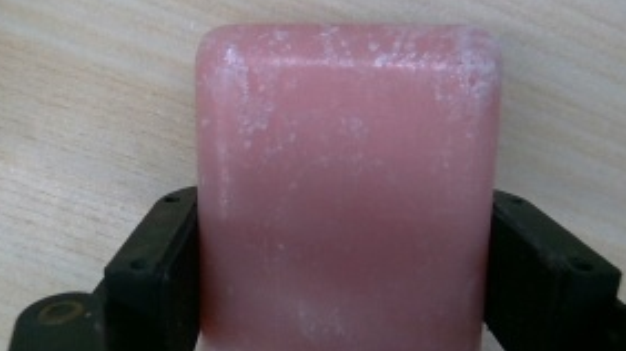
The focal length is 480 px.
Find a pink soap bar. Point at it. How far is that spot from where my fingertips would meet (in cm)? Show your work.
Where the fingertips would meet: at (334, 218), depth ≈ 11.2 cm
Pink soap bar: at (347, 109), depth ≈ 7.2 cm
Forward = object depth - fingertip depth = 7.2 - 11.2 = -4.0 cm
Right of the fingertips ≈ -0.1 cm
Down from the fingertips ≈ -1.9 cm
Total distance = sqrt(forward^2 + right^2 + down^2) = sqrt((-4.0)^2 + (-0.1)^2 + (-1.9)^2) = 4.4 cm
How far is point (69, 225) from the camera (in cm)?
11.6
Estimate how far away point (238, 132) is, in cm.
7.4
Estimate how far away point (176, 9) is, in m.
0.11
